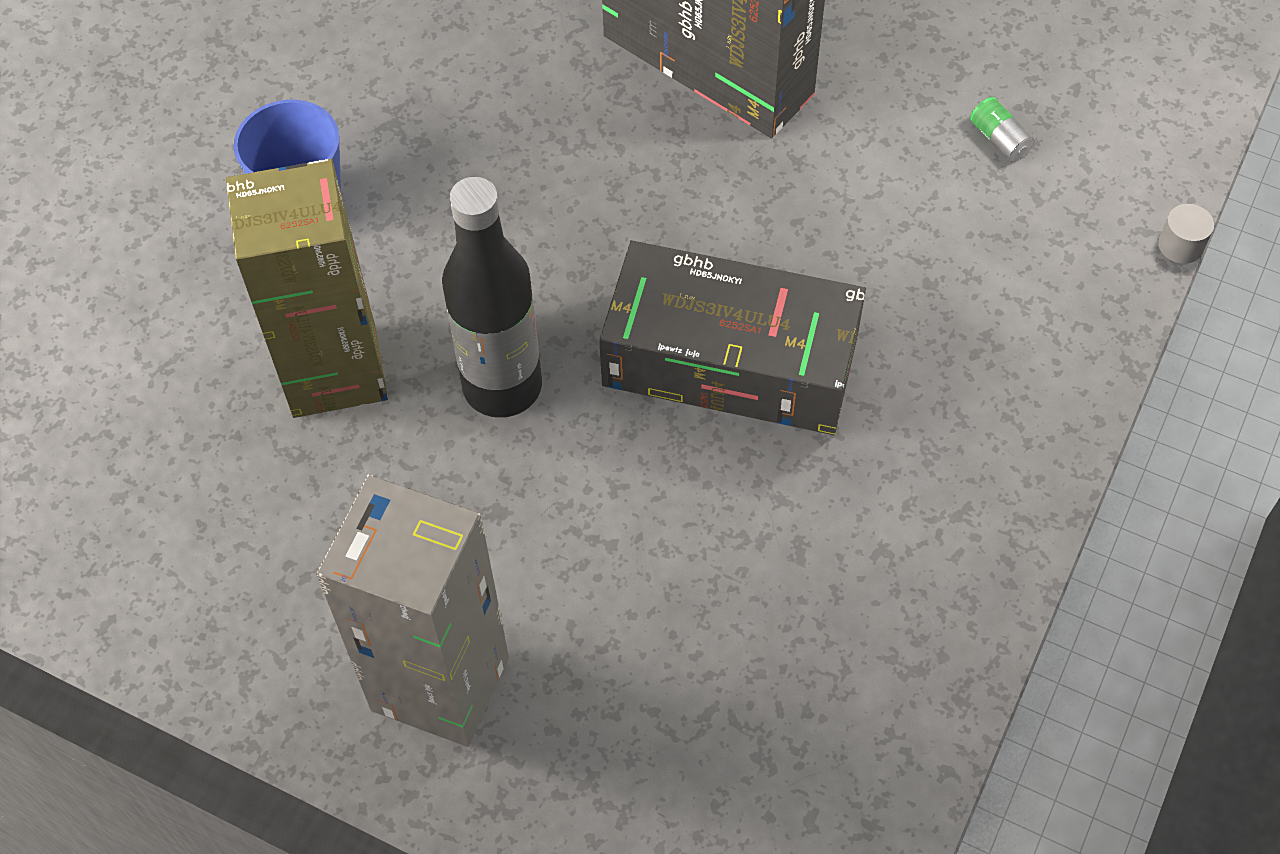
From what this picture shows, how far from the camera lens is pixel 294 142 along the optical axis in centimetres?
139.9

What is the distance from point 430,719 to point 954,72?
2.287 ft

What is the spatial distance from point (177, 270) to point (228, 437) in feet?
0.523

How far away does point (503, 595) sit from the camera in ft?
4.126

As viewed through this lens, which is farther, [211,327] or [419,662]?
[211,327]

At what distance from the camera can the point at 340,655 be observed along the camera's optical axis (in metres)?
1.237

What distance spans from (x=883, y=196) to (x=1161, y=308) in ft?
0.757

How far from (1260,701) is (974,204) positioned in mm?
584

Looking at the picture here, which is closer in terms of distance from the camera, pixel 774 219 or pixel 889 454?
pixel 889 454

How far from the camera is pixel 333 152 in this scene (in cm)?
134.2

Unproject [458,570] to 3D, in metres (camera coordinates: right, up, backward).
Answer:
(-0.105, -0.083, -1.037)

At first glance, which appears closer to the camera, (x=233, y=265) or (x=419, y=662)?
(x=419, y=662)

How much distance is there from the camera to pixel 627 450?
1.314m

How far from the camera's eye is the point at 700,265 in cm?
131.4

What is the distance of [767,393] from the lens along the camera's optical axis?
1289mm

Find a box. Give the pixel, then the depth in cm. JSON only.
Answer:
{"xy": [417, 608], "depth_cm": 101.3}

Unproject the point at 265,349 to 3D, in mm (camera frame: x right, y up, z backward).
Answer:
(-283, 59, -1360)

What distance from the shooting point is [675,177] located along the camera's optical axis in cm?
143.6
